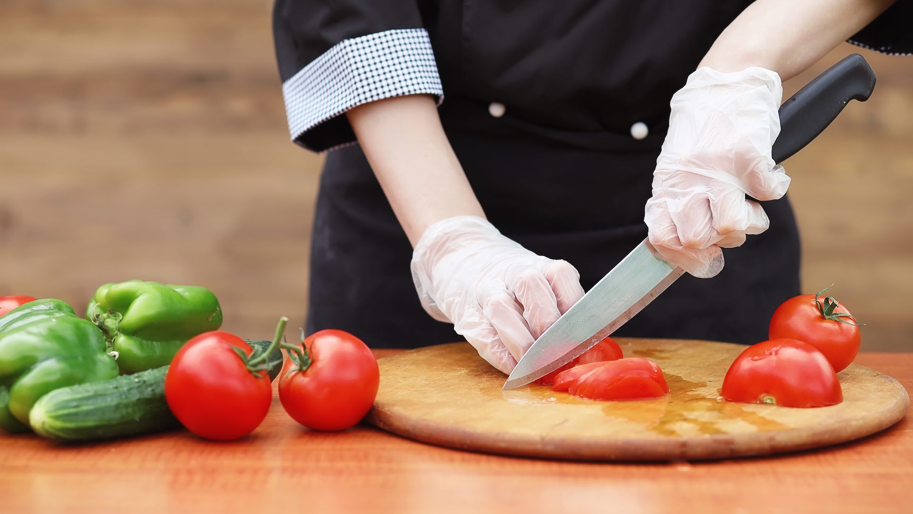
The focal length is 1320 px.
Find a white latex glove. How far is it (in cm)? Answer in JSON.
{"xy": [716, 167], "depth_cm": 93.3}
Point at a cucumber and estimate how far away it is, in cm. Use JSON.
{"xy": [116, 405], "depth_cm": 82.6}
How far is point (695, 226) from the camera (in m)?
0.93
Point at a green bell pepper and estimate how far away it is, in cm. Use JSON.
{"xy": [151, 320], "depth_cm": 89.7}
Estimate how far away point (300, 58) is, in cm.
111.8
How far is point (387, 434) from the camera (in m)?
0.87
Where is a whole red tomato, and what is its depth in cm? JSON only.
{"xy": [219, 385], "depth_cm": 81.7}
